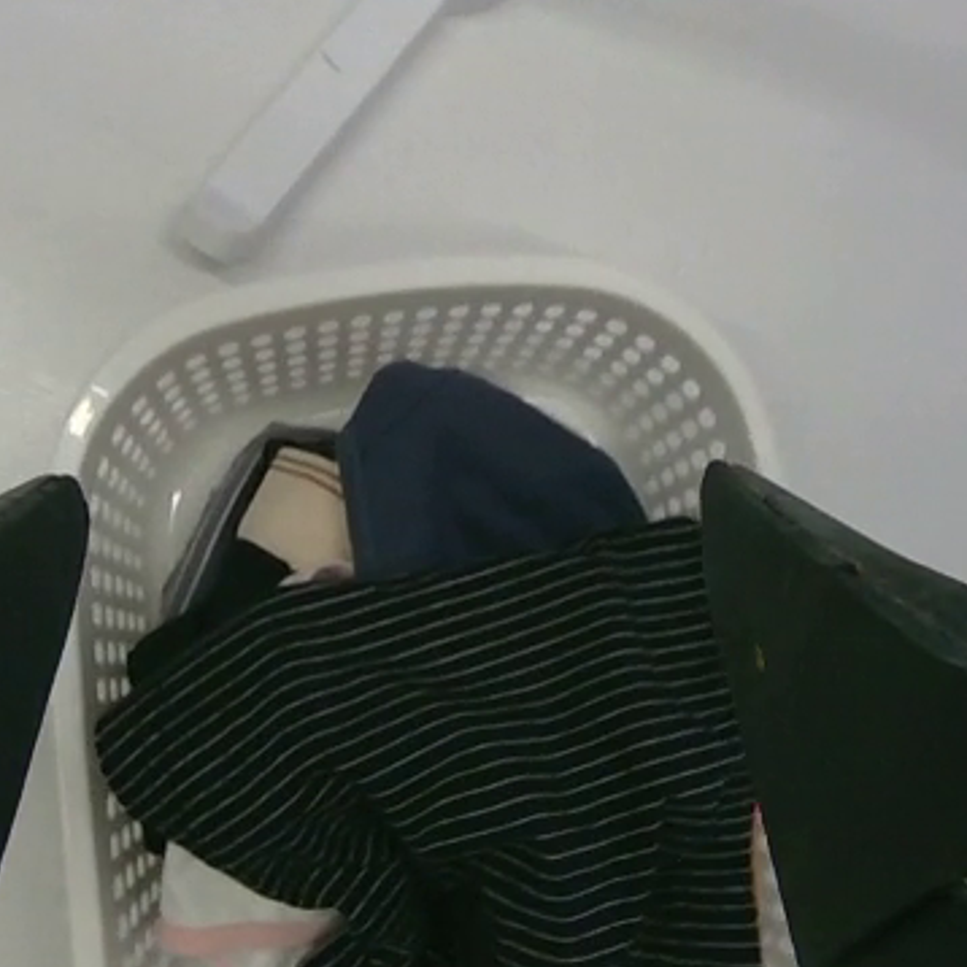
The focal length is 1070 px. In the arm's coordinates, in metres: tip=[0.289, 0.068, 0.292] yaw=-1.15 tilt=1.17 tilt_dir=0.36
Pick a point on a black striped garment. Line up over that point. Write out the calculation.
Black striped garment: at (484, 760)
Spot straight below the gripper: (335, 587)
Gap right in the picture: about 0.039 m
Gap up in the picture: about -0.046 m
Picture right, in the arm's axes = (cos(yaw), sin(yaw)) = (cos(-1.15), sin(-1.15)) = (0.408, -0.913)
Picture up, in the arm's axes = (-sin(yaw), cos(yaw)) = (0.913, 0.408)
Move = gap right * picture right + gap up * picture up = 0.039 * (0.408, -0.913) + (-0.046) * (0.913, 0.408) = (-0.026, -0.054) m
Target = tip + move = (0.289, 0.068) + (-0.026, -0.054) = (0.263, 0.014) m
Distance to move = sqrt((-0.026)^2 + (-0.054)^2) = 0.060 m
Already lined up (within 0.02 m)? 0.060 >= 0.02, so no
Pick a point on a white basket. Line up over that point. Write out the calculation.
White basket: at (622, 363)
Spot straight below the gripper: (335, 587)
Gap right in the picture: about 0.109 m
Gap up in the picture: about 0.088 m
Picture right, in the arm's axes = (cos(yaw), sin(yaw)) = (cos(-1.15), sin(-1.15)) = (0.408, -0.913)
Picture up, in the arm's axes = (-sin(yaw), cos(yaw)) = (0.913, 0.408)
Move = gap right * picture right + gap up * picture up = 0.109 * (0.408, -0.913) + 0.088 * (0.913, 0.408) = (0.125, -0.064) m
Target = tip + move = (0.289, 0.068) + (0.125, -0.064) = (0.414, 0.004) m
Distance to move = sqrt(0.125^2 + (-0.064)^2) = 0.140 m
Already lined up (within 0.02 m)? 0.140 >= 0.02, so no
